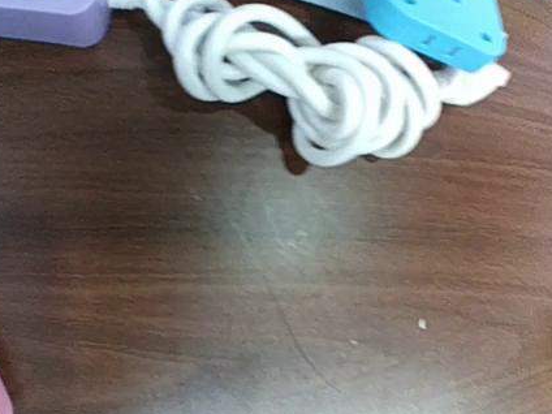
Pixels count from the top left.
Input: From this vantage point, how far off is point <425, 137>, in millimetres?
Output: 217
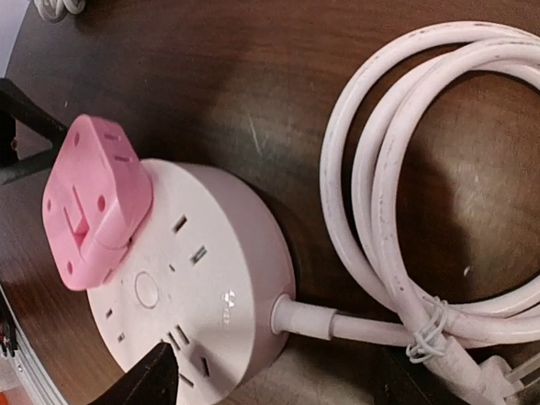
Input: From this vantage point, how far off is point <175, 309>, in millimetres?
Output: 101
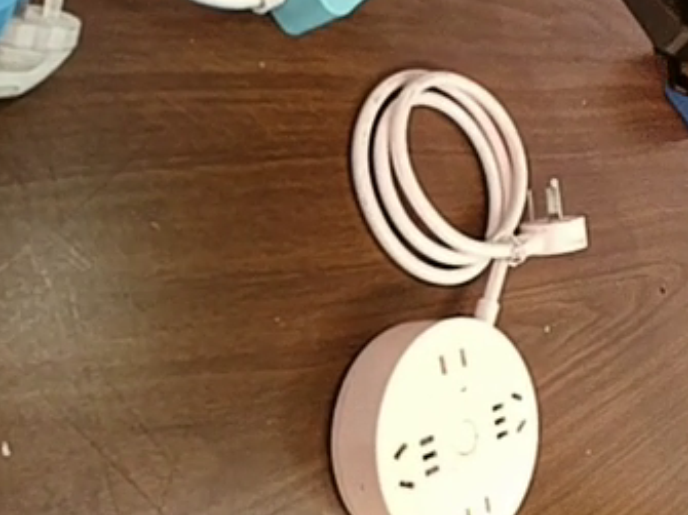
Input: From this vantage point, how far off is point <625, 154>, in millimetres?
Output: 463
